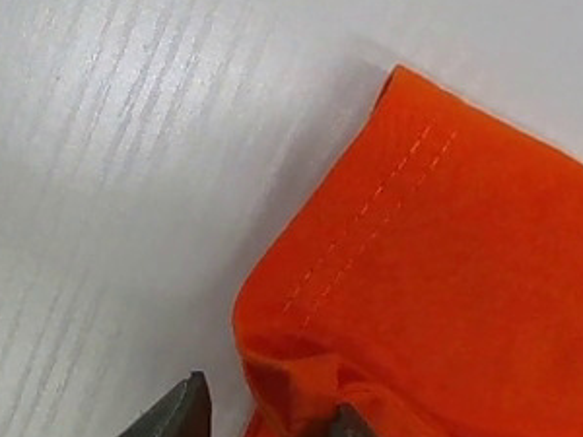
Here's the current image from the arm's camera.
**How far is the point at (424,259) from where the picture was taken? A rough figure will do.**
7 inches

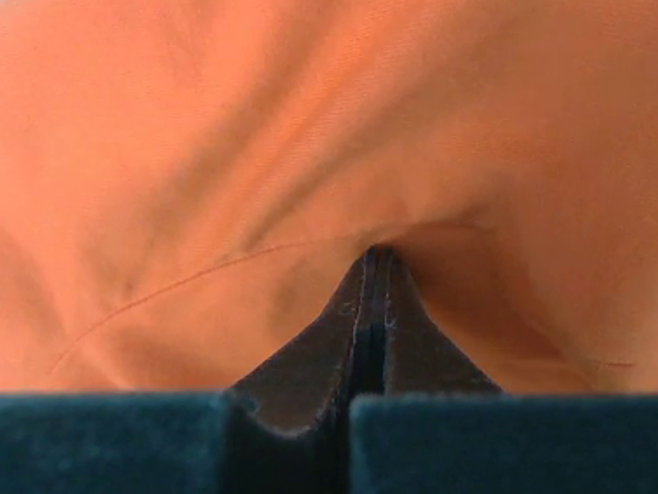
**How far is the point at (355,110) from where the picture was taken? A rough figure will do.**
5 inches

